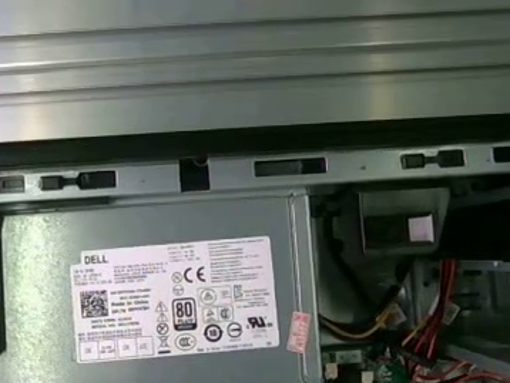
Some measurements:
- the white sticker at x=180, y=298 physical width: 0.042 meters
- the white sticker at x=180, y=298 len: 0.077 meters
- camera-to-white sticker at x=180, y=298 distance: 0.216 meters
